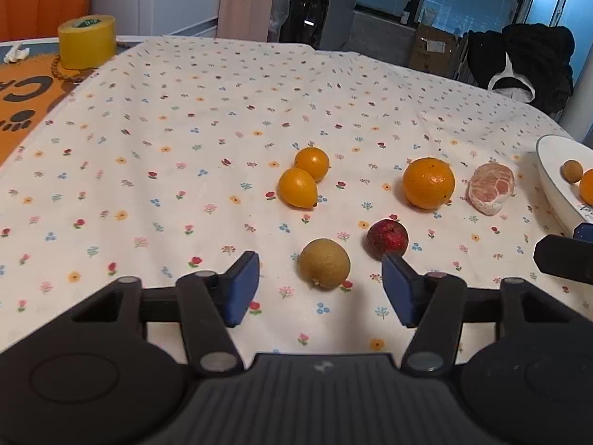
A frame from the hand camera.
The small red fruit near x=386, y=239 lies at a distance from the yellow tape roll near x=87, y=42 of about 40 centimeters.
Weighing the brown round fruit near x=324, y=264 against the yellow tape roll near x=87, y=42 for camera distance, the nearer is the brown round fruit.
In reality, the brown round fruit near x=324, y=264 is 3 centimeters wide.
